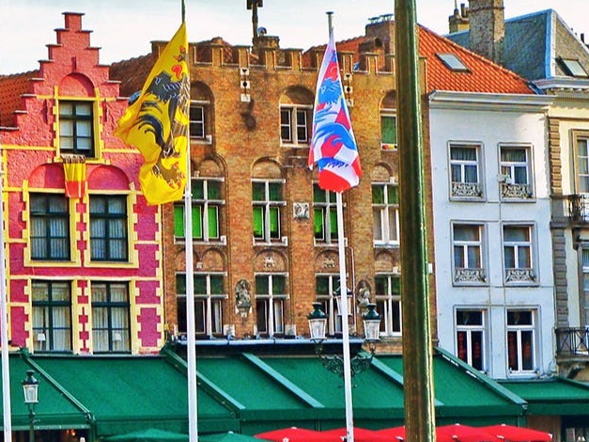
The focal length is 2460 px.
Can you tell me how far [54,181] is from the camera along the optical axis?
51.7m

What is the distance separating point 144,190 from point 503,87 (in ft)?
83.9

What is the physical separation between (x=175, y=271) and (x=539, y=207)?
1017 centimetres

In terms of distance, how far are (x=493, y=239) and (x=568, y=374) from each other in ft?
12.0

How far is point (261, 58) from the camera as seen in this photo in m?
56.2

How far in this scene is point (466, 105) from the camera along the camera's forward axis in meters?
58.4

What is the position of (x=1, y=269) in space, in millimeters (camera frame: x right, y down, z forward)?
(-5950, 978, 49780)

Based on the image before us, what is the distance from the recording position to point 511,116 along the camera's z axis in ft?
194

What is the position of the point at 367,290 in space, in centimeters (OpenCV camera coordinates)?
(160, 153, 5485)

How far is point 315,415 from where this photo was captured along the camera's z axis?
166ft

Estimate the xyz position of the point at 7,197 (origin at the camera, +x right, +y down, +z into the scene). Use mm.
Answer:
(-5953, -485, 50989)

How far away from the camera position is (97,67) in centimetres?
5325

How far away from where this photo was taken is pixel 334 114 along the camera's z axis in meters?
32.5

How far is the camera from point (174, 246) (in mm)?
53690

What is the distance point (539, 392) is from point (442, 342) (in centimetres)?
247

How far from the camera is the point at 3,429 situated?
144ft
